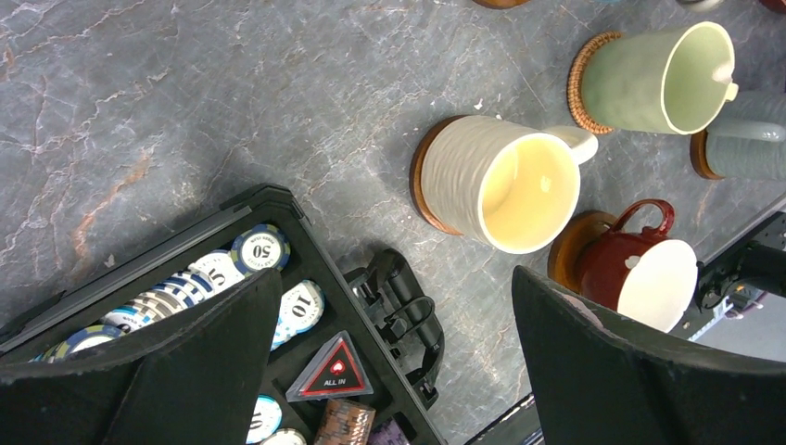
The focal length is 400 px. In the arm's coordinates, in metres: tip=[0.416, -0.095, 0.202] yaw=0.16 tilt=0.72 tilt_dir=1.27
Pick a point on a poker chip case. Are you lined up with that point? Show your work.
Poker chip case: pixel (266, 204)
Where the gripper would land if lowered vertically: (310, 193)
Offset right in the picture ≈ -0.037 m
Offset up in the picture ≈ 0.004 m
Picture right, in the arm's axes = (cos(yaw), sin(yaw)) = (cos(0.16), sin(0.16)) = (0.987, 0.159)
Picture up, in the arm's axes = (-sin(yaw), cos(yaw)) = (-0.159, 0.987)
Move = offset right × picture right + offset up × picture up = -0.037 × (0.987, 0.159) + 0.004 × (-0.159, 0.987) = (-0.037, -0.002) m
Goal = tip + move = (0.416, -0.095) + (-0.037, -0.002) = (0.379, -0.097) m
Length of the move = √((-0.037)² + (-0.002)²) = 0.037 m
Lined up (within 0.02 m)? 0.037 ≥ 0.02, so no
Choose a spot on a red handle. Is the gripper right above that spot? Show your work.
Red handle: pixel (623, 220)
Where the gripper would land if lowered vertically: (310, 193)
Offset right in the picture ≈ 0.318 m
Offset up in the picture ≈ -0.046 m
Picture right, in the arm's axes = (cos(yaw), sin(yaw)) = (cos(0.16), sin(0.16)) = (0.987, 0.159)
Picture up, in the arm's axes = (-sin(yaw), cos(yaw)) = (-0.159, 0.987)
Move = offset right × picture right + offset up × picture up = 0.318 × (0.987, 0.159) + (-0.046) × (-0.159, 0.987) = (0.321, 0.005) m
Goal = tip + move = (0.416, -0.095) + (0.321, 0.005) = (0.737, -0.090) m
Length of the move = √(0.321² + 0.005²) = 0.321 m
Lined up (within 0.02 m)? 0.321 ≥ 0.02, so no
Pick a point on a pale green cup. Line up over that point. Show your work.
Pale green cup: pixel (659, 88)
Where the gripper would land if lowered vertically: (310, 193)
Offset right in the picture ≈ 0.261 m
Offset up in the picture ≈ 0.079 m
Picture right, in the arm's axes = (cos(yaw), sin(yaw)) = (cos(0.16), sin(0.16)) = (0.987, 0.159)
Picture up, in the arm's axes = (-sin(yaw), cos(yaw)) = (-0.159, 0.987)
Move = offset right × picture right + offset up × picture up = 0.261 × (0.987, 0.159) + 0.079 × (-0.159, 0.987) = (0.245, 0.119) m
Goal = tip + move = (0.416, -0.095) + (0.245, 0.119) = (0.661, 0.024) m
Length of the move = √(0.245² + 0.119²) = 0.272 m
Lined up before moving (within 0.02 m)? 0.272 ≥ 0.02, so no
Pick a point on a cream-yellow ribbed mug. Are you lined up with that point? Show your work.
Cream-yellow ribbed mug: pixel (514, 213)
Where the gripper would land if lowered vertically: (310, 193)
Offset right in the picture ≈ 0.165 m
Offset up in the picture ≈ -0.022 m
Picture right, in the arm's axes = (cos(yaw), sin(yaw)) = (cos(0.16), sin(0.16)) = (0.987, 0.159)
Picture up, in the arm's axes = (-sin(yaw), cos(yaw)) = (-0.159, 0.987)
Move = offset right × picture right + offset up × picture up = 0.165 × (0.987, 0.159) + (-0.022) × (-0.159, 0.987) = (0.166, 0.005) m
Goal = tip + move = (0.416, -0.095) + (0.166, 0.005) = (0.582, -0.090) m
Length of the move = √(0.166² + 0.005²) = 0.166 m
Lined up (within 0.02 m)? 0.166 ≥ 0.02, so no
